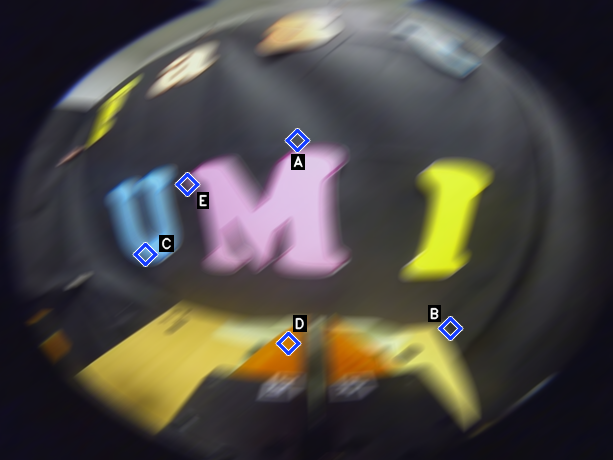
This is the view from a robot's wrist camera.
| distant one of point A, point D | point A |
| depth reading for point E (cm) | 42.7 |
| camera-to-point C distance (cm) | 51.9 |
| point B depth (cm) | 50.2 |
